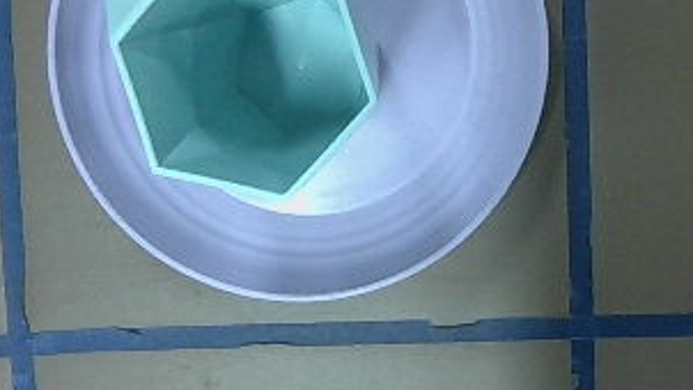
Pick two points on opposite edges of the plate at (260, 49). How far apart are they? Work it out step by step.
Physical size ≈ 20.3 cm
Endpoints: (49, 49), (547, 49)
Apparent size = 547 − 49 = 498 px
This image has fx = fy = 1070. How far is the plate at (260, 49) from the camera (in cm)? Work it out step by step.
Depth = focal length × physical size ÷ apparent size = 1070 × 20.3 ÷ 498 = 43.6 cm
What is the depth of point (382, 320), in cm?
46.3
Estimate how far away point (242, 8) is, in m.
0.44
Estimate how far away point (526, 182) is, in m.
0.45
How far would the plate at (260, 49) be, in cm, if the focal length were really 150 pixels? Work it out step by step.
Depth = focal length × physical size ÷ apparent size = 150 × 20.3 ÷ 498 = 6.1 cm
